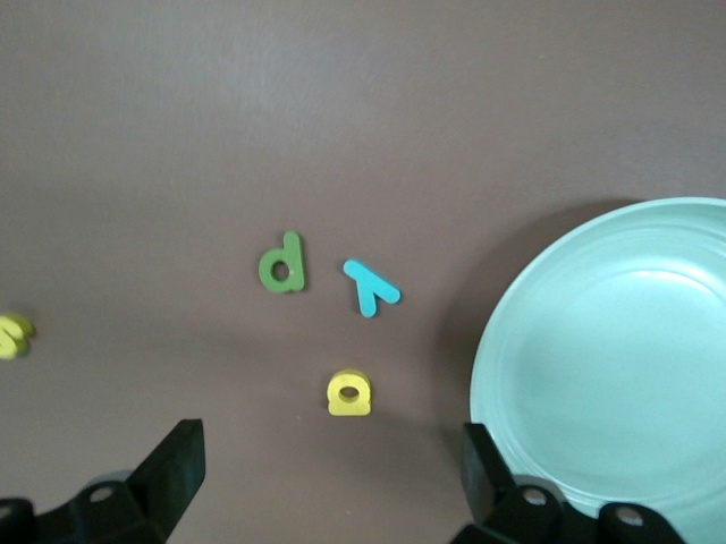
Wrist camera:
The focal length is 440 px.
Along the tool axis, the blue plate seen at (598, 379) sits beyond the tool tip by 7.8 centimeters.
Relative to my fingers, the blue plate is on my right.
